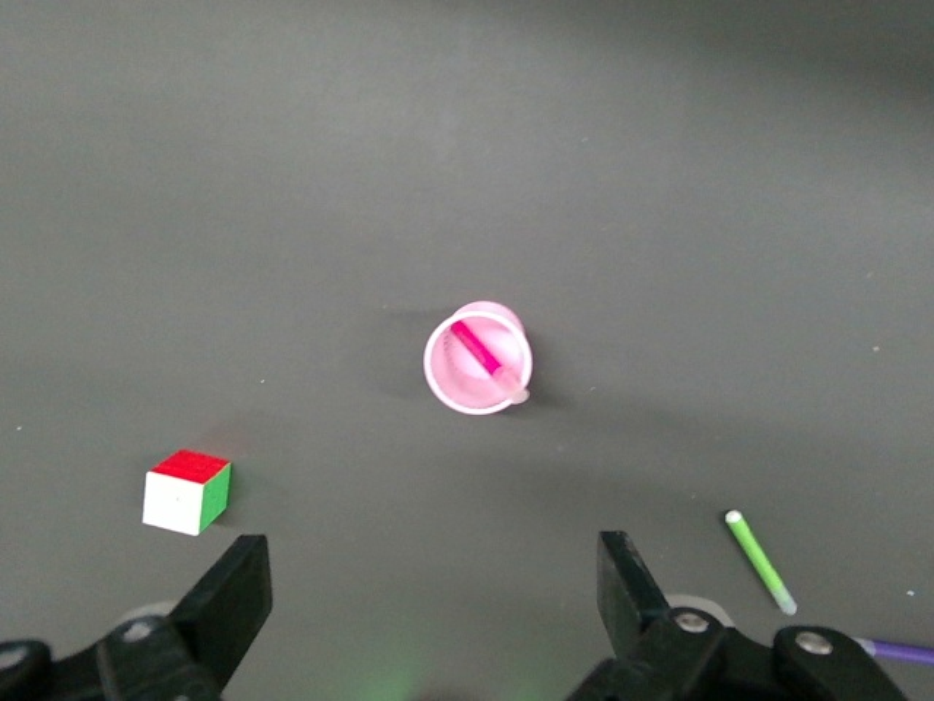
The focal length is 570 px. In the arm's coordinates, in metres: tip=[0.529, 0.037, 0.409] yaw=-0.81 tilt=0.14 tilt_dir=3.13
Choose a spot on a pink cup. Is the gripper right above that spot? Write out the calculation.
Pink cup: pixel (463, 386)
Where the gripper would land: (499, 344)
Gap right in the image ≈ -0.033 m
Gap up in the image ≈ -0.033 m
Image right, in the arm's axes = (cos(yaw), sin(yaw)) = (cos(-0.81), sin(-0.81)) = (0.689, -0.724)
Image up, in the arm's axes = (-sin(yaw), cos(yaw)) = (0.724, 0.689)
Move = gap right × image right + gap up × image up = -0.033 × (0.689, -0.724) + (-0.033) × (0.724, 0.689) = (-0.047, 0.001) m
New position = tip + move = (0.529, 0.037) + (-0.047, 0.001) = (0.482, 0.038) m
Length of the move = √((-0.047)² + 0.001²) = 0.047 m
Lined up (within 0.02 m)? 0.047 ≥ 0.02, so no
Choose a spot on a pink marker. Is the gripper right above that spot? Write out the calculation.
Pink marker: pixel (475, 346)
Where the gripper would land: (499, 344)
Gap right in the image ≈ -0.023 m
Gap up in the image ≈ 0.000 m
Image right, in the arm's axes = (cos(yaw), sin(yaw)) = (cos(-0.81), sin(-0.81)) = (0.689, -0.724)
Image up, in the arm's axes = (-sin(yaw), cos(yaw)) = (0.724, 0.689)
Move = gap right × image right + gap up × image up = -0.023 × (0.689, -0.724) + 0.000 × (0.724, 0.689) = (-0.016, 0.017) m
New position = tip + move = (0.529, 0.037) + (-0.016, 0.017) = (0.513, 0.054) m
Length of the move = √((-0.016)² + 0.017²) = 0.023 m
Lined up (within 0.02 m)? 0.023 ≥ 0.02, so no
